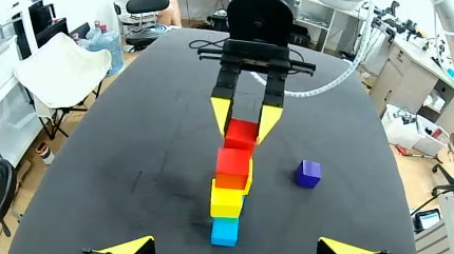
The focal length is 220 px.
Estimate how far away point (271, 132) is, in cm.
41.1
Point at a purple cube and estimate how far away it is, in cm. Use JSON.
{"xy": [308, 172], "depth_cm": 32.6}
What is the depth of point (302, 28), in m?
2.321
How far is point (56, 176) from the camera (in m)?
0.292
